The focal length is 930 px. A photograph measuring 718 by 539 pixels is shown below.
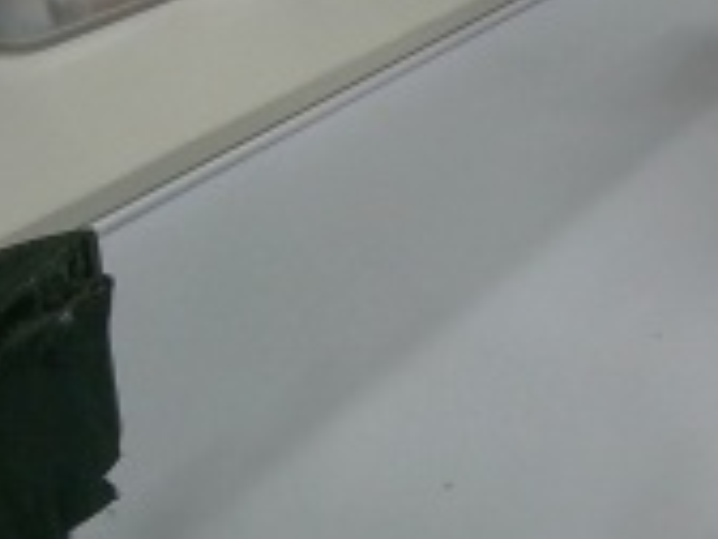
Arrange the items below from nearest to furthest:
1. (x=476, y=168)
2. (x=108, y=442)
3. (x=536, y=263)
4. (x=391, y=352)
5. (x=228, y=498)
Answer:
(x=108, y=442), (x=228, y=498), (x=391, y=352), (x=536, y=263), (x=476, y=168)

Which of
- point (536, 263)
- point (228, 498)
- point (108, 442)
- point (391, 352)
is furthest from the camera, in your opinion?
point (536, 263)

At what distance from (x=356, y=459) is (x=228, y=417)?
31mm

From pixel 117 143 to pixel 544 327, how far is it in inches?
4.90

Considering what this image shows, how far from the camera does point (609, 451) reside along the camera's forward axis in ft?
0.679

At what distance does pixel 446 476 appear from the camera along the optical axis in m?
0.202

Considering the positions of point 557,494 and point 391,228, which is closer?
point 557,494

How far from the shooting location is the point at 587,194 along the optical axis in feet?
0.890

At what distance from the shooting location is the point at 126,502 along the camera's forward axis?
19.8 centimetres

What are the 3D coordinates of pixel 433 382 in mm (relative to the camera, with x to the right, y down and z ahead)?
(18, 27, 221)

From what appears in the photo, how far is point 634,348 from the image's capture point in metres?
0.228

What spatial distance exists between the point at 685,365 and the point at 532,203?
0.225 feet

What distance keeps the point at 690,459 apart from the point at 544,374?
39 mm

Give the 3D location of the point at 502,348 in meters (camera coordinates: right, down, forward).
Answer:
(0.036, 0.019, 0.228)

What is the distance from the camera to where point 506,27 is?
33.8 centimetres

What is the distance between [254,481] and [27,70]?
0.149 meters

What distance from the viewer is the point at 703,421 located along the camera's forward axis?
213mm

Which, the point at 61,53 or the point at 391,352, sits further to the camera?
the point at 61,53

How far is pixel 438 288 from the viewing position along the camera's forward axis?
243 mm

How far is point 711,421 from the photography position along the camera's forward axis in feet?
0.697

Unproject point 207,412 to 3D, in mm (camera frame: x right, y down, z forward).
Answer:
(-33, 32, 215)

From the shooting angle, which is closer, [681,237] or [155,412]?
[155,412]

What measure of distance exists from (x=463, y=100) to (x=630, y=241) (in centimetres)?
7.9
